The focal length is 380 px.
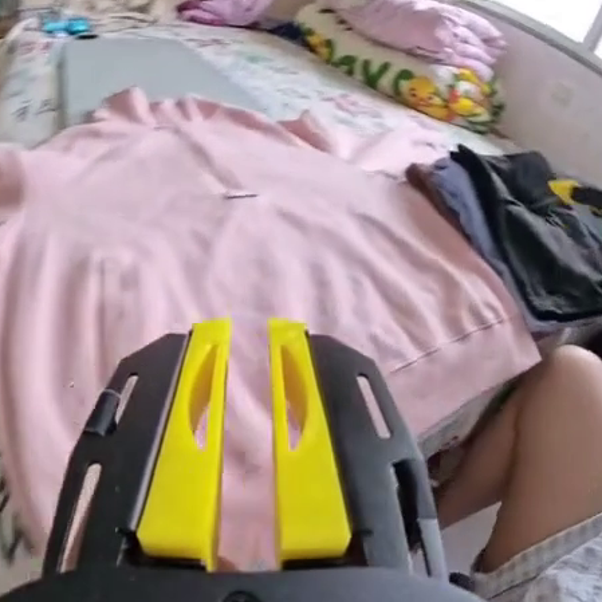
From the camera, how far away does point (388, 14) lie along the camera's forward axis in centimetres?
135.4

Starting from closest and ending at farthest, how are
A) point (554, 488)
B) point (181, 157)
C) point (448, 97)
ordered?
point (554, 488)
point (181, 157)
point (448, 97)

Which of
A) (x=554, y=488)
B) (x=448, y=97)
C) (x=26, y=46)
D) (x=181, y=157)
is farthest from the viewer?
(x=448, y=97)

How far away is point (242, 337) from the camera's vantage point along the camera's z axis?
14.79 inches

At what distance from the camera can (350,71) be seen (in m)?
1.527

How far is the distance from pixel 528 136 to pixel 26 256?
2096mm

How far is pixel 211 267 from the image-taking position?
1.437 ft

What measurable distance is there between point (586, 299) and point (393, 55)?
4.357 ft

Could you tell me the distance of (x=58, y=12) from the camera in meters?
1.141

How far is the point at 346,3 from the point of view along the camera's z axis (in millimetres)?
1504

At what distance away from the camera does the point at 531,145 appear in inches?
63.62

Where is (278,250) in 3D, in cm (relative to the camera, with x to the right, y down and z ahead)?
(-3.0, -6.7, 49.4)

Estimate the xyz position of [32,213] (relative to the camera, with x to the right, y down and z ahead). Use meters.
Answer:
(-0.345, -0.117, 0.404)

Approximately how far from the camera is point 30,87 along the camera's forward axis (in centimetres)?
74.3

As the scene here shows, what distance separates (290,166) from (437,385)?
1.443ft

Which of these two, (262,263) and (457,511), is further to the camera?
(457,511)

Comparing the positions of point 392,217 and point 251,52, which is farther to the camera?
point 251,52

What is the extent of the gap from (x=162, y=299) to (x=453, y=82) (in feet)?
5.024

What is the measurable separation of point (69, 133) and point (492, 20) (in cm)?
213.5

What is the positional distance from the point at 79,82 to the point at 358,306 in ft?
3.005

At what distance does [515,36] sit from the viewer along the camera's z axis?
1.508 meters

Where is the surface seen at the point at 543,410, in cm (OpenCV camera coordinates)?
(38.4, 16.6, 51.4)

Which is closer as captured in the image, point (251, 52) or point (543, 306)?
point (543, 306)
